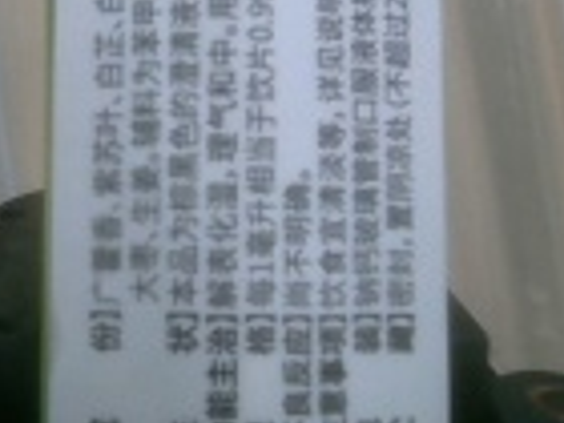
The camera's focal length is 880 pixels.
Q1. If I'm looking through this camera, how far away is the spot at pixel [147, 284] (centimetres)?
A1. 7.0 centimeters

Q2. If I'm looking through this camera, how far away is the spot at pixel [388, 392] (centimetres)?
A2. 7.4 centimeters

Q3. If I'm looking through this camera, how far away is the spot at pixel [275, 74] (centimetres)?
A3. 7.4 centimeters

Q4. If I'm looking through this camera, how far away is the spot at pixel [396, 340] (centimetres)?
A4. 7.5 centimeters

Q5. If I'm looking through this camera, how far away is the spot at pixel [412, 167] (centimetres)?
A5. 7.6 centimeters

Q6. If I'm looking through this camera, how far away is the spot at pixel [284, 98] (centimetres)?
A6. 7.4 centimeters

